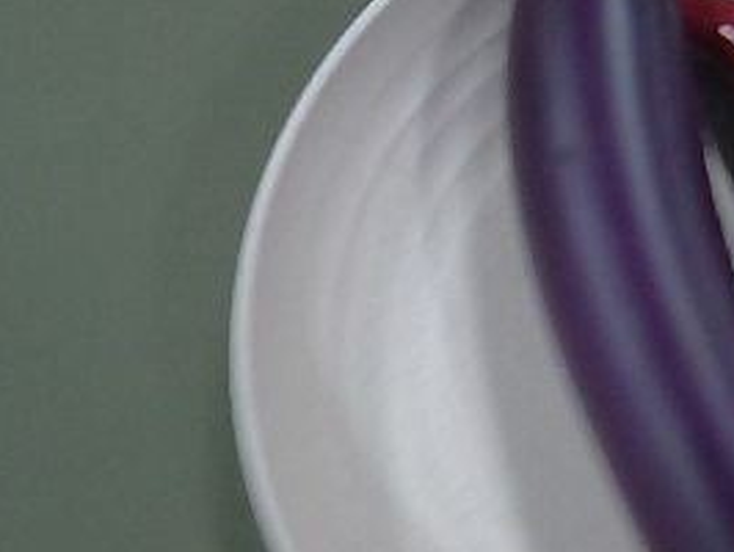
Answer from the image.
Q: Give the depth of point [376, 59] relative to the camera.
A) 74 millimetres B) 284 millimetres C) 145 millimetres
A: B)
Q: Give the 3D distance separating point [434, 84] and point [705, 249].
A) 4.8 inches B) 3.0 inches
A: B)
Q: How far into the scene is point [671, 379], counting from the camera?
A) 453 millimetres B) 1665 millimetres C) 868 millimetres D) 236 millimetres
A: D)
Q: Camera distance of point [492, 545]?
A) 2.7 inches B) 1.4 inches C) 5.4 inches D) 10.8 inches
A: D)
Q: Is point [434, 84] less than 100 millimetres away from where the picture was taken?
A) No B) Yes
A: A)
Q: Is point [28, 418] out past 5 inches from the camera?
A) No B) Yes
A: B)
